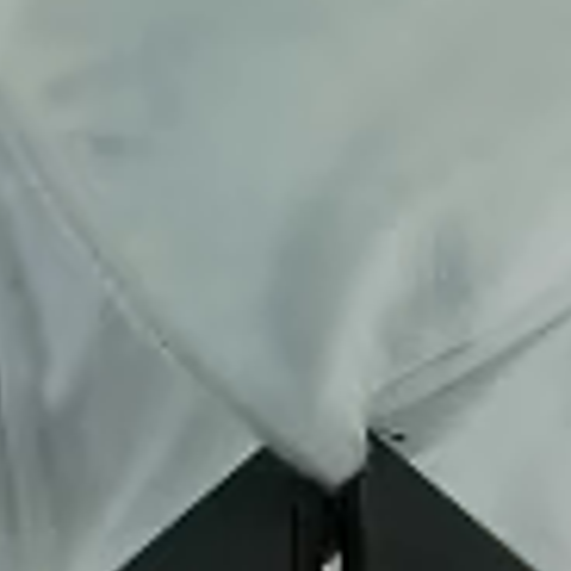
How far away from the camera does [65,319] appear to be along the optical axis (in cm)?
25.7

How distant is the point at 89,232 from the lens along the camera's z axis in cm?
25.3

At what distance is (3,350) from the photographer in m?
0.25

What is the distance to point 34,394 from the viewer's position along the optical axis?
259 mm
